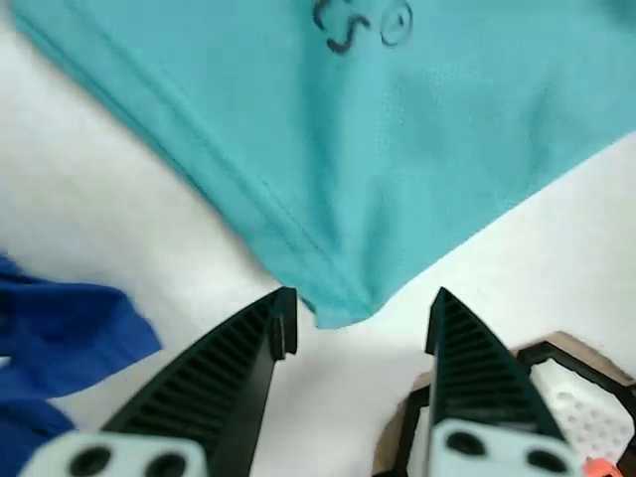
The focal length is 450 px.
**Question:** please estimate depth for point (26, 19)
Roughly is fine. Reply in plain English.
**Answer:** The camera is 13 cm from point (26, 19).

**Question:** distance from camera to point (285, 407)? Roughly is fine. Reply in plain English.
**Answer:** 22 cm or so.

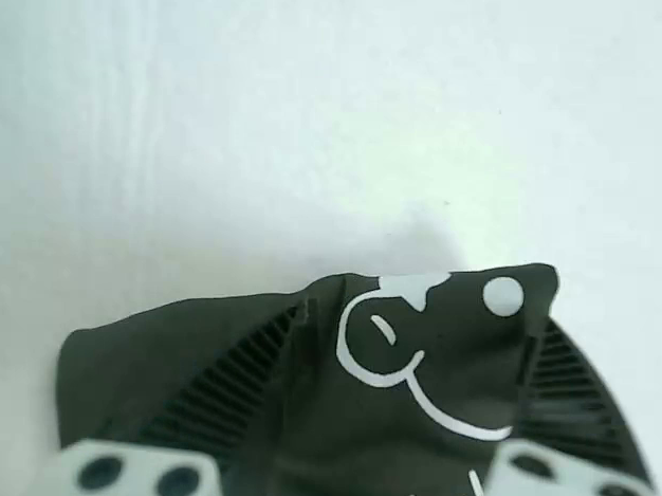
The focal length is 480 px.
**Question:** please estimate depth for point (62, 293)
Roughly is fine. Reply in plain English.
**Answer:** The camera is 15 cm from point (62, 293).

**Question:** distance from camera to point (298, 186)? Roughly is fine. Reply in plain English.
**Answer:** 17 cm or so.

